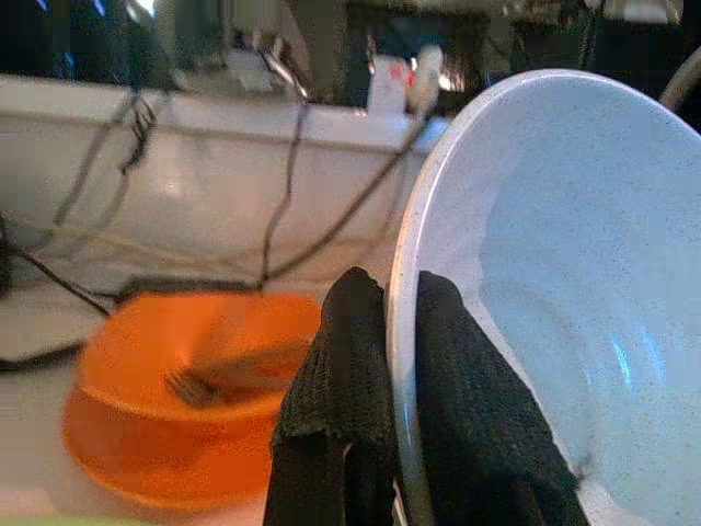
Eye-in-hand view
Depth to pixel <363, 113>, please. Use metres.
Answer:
Approximately 0.469 m.
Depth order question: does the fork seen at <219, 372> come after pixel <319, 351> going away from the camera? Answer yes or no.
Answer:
yes
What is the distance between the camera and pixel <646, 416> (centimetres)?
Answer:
Close to 14.9 cm.
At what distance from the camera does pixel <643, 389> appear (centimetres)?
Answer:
Pixel <643, 389> sits about 15.2 cm away.
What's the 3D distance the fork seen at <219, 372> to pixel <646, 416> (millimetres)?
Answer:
Approximately 298 mm.
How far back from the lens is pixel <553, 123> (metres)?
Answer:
Around 0.121 m.
